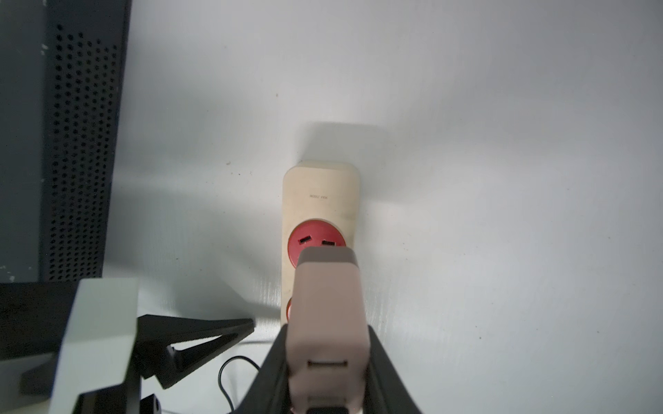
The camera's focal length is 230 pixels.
far object the pink plug at (328, 304) vs the spot at pixel (267, 293):
spot at pixel (267, 293)
the spot at pixel (136, 175) camera range (centimeters):
18.5
the spot at pixel (180, 269) camera depth (centimeters):
19.9
closer: the spot at pixel (423, 26) or the spot at pixel (95, 87):
spot at pixel (423, 26)
